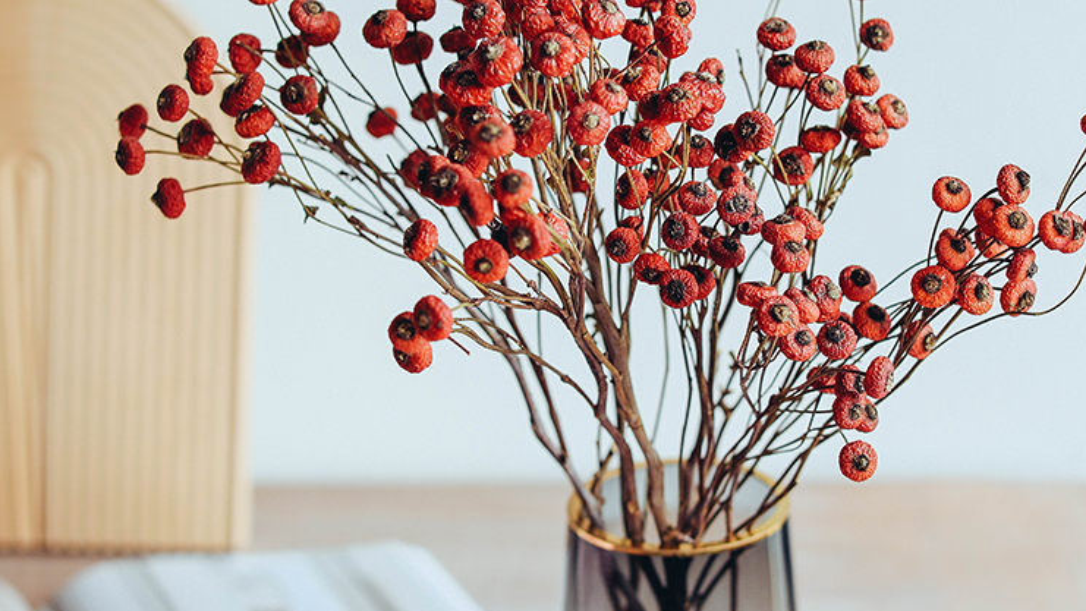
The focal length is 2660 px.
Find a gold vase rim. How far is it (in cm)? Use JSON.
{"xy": [682, 547], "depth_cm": 104.0}
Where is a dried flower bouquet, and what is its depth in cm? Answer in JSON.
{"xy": [626, 249], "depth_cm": 94.6}
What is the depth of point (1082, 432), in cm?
167.8
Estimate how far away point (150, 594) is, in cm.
149.9
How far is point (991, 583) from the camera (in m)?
1.538
